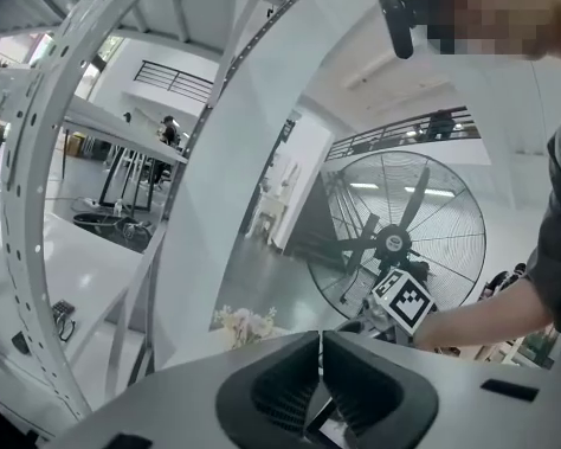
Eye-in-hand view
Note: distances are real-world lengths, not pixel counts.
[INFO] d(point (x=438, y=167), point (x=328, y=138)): 235.5 centimetres
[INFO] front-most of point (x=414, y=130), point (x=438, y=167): Point (x=438, y=167)
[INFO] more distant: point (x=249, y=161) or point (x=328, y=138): Point (x=328, y=138)
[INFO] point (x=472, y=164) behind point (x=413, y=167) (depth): 96.7 centimetres
